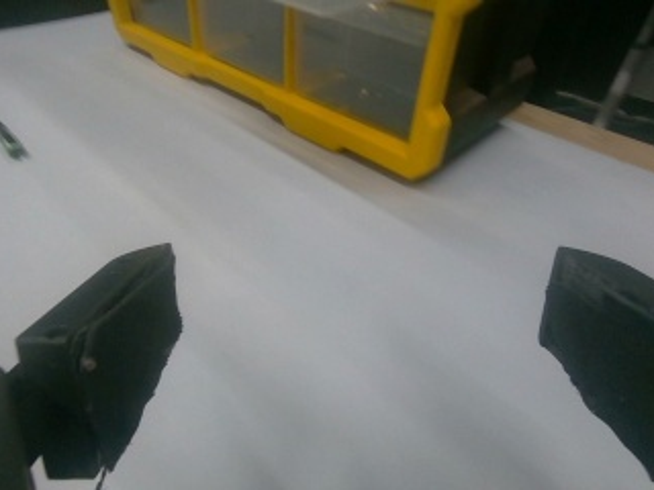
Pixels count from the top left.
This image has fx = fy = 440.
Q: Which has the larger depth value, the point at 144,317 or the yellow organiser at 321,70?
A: yellow organiser at 321,70
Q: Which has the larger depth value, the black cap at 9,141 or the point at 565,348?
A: black cap at 9,141
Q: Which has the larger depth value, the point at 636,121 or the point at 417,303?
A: point at 636,121
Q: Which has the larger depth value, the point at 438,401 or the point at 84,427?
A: point at 438,401
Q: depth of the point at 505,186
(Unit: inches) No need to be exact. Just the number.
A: 12
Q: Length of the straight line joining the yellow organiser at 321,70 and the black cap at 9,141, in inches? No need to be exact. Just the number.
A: 9
